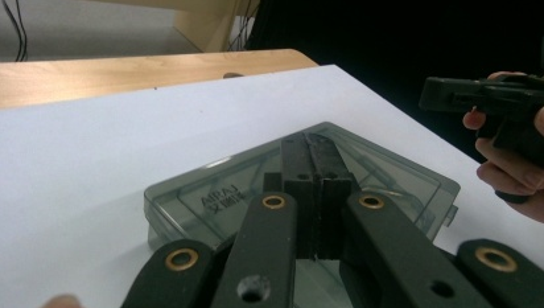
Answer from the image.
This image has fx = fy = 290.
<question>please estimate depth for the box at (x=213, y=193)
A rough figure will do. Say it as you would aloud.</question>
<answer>one hundred eighty-one millimetres</answer>
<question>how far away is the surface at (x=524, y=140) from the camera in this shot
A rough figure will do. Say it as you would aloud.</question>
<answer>two hundred thirty-seven millimetres</answer>
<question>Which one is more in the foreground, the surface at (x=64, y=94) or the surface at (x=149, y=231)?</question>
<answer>the surface at (x=149, y=231)</answer>
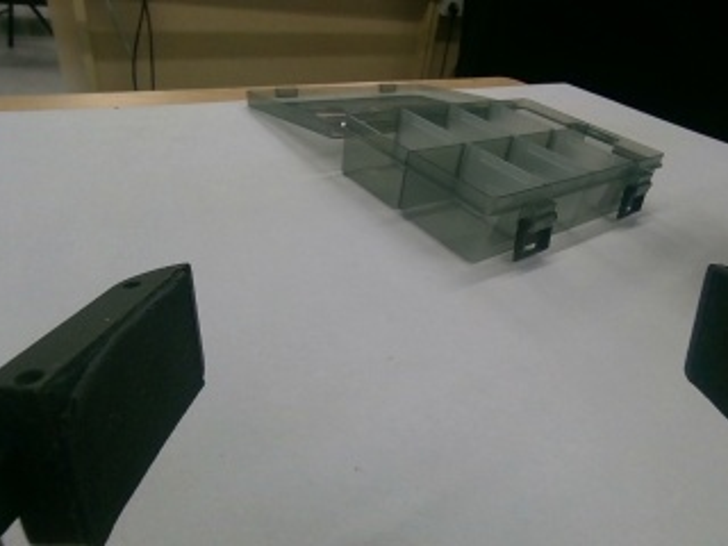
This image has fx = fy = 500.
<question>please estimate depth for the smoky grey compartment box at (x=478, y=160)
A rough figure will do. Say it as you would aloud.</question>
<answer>two hundred ninety-seven millimetres</answer>
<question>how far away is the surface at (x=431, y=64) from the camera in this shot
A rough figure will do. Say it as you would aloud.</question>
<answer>one thousand nine hundred twenty-nine millimetres</answer>
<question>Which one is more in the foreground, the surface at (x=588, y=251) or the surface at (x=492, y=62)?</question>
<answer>the surface at (x=588, y=251)</answer>
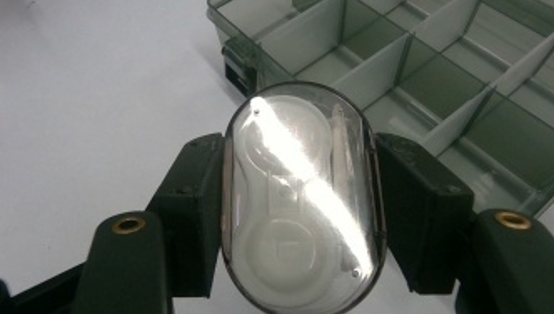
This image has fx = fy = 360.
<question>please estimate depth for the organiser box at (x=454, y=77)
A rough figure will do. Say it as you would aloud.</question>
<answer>one hundred seventy-nine millimetres</answer>
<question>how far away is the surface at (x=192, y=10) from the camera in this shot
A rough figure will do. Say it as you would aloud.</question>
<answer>two hundred seventy-four millimetres</answer>
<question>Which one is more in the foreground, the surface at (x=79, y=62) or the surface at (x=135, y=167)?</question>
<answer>the surface at (x=135, y=167)</answer>
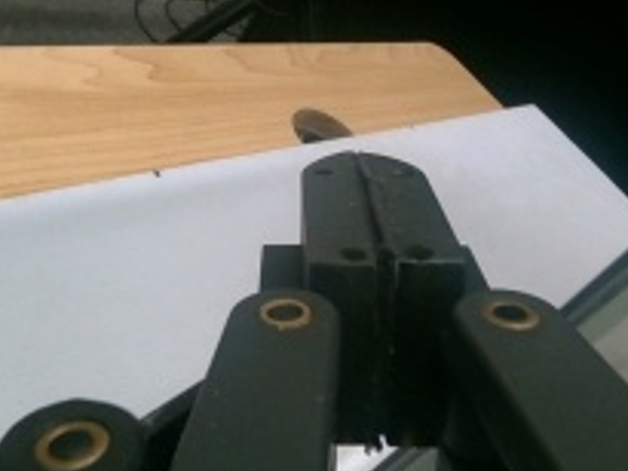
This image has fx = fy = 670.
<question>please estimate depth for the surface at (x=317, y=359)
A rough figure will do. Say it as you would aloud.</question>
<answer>sixty-eight millimetres</answer>
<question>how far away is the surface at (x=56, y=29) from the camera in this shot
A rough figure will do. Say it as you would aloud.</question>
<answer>one thousand four hundred thirty-one millimetres</answer>
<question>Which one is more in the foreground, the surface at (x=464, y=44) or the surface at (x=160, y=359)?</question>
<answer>the surface at (x=160, y=359)</answer>
